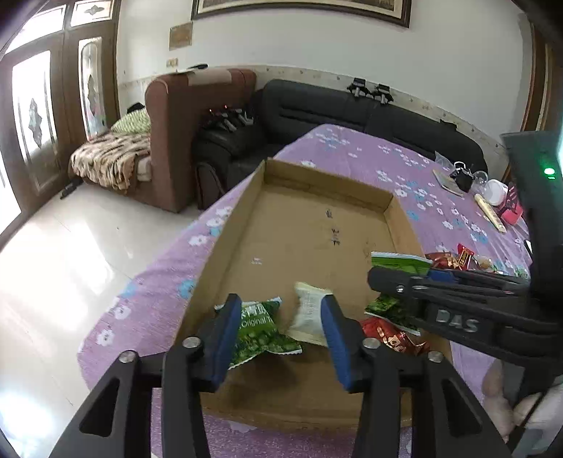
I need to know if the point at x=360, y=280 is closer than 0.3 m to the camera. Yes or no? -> yes
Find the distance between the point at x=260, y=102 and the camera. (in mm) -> 1480 mm
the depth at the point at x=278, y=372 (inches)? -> 5.4 in
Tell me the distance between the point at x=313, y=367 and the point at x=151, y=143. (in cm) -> 138.0 cm
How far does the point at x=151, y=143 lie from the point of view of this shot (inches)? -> 43.0 in
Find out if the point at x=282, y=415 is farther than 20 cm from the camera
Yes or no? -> no
